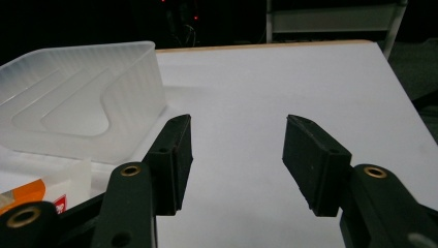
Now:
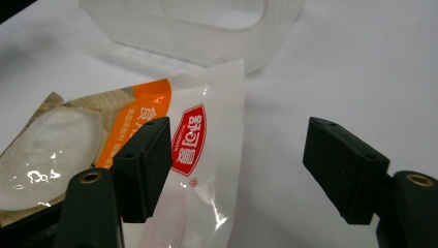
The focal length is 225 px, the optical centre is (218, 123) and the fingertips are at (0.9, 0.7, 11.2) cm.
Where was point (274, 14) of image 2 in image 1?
[123, 120]
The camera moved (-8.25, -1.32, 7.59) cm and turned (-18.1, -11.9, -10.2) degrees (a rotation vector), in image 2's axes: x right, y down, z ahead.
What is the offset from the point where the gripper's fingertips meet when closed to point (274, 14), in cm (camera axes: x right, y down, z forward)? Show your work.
Match in image 1: (123, 120)
Lens distortion: small
Without the rotation = (123, 120) rotated by (18.1, 11.9, 10.2) degrees = (178, 36)
Shift in x = 178 - 274 = -96 px
Pixels from centre = 178 - 218 = -40 px
Depth = (focal length * move right - pixels from centre * move ahead) / shift = (225 * (-8.25) - (-40) * 7.59) / (-96) = (-1856.25 - (-303.6)) / (-96) = -1552.65 / (-96) = 16.2 cm
Right of the camera = (x - centre x) * depth / focal length = (274 - 218) * 16.2 / 225 = 4.0 cm
Down from the camera = (y - centre y) * depth / focal length = (14 - 123) * 16.2 / 225 = -7.8 cm
Offset = (right, down, depth) - fingertips = (4.0, -7.8, 16.2) - (0.9, 0.7, 11.2) = (3.1, -8.5, 5.0) cm
Between the fingers? no
